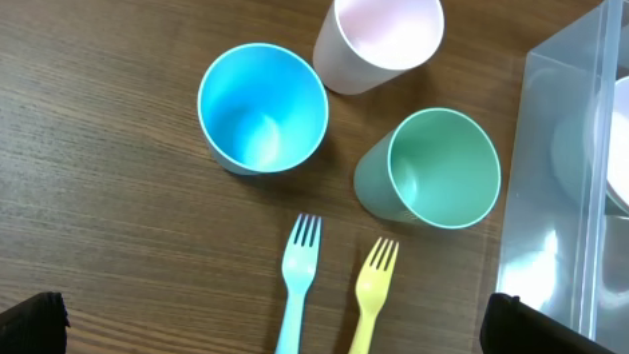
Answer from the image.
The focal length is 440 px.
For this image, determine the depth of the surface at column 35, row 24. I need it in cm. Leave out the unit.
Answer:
29.5
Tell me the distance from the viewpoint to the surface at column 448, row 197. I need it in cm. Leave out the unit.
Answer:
32.0
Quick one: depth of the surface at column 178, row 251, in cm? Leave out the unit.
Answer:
30.2
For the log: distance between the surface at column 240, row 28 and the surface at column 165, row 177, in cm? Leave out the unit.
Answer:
13.3
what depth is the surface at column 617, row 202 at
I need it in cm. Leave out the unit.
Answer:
36.4
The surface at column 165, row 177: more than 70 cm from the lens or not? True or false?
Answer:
false
